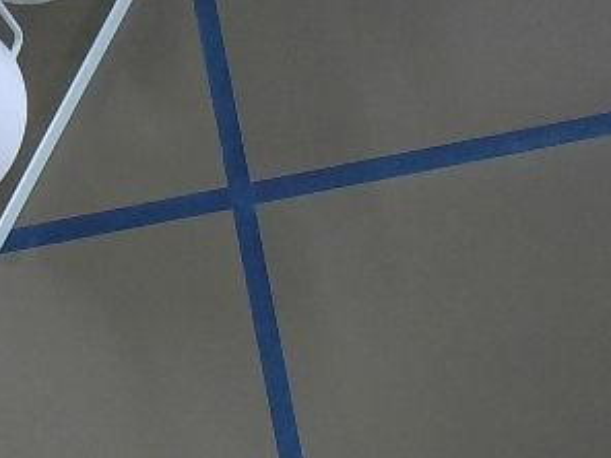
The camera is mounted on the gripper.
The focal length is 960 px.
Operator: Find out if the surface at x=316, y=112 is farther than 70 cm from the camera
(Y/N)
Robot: N
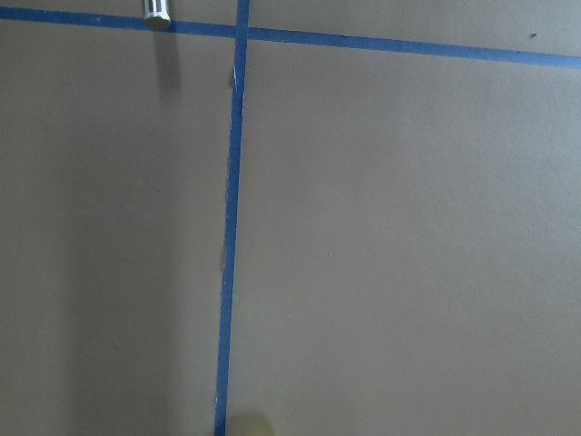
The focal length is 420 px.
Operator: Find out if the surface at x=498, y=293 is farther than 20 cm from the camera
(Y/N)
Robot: Y
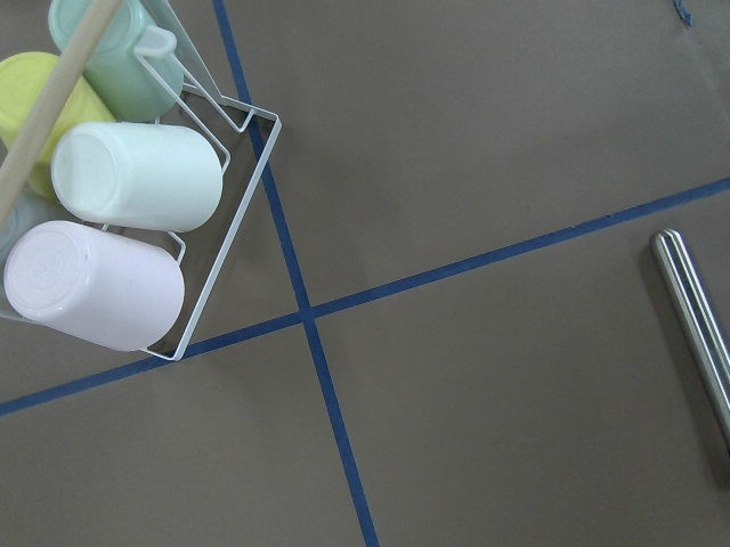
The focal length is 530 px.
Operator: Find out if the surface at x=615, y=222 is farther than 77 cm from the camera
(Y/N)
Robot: N
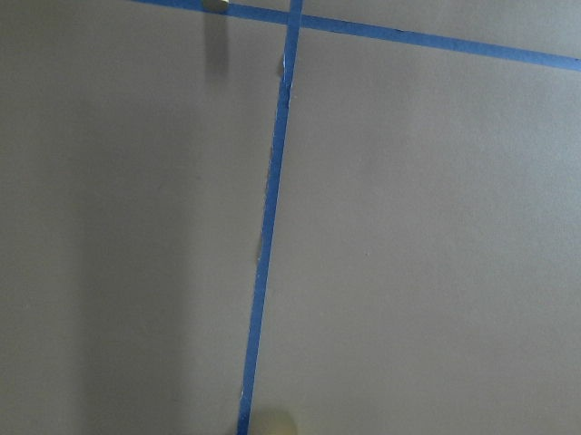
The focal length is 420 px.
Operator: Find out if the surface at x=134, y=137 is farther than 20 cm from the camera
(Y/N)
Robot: Y
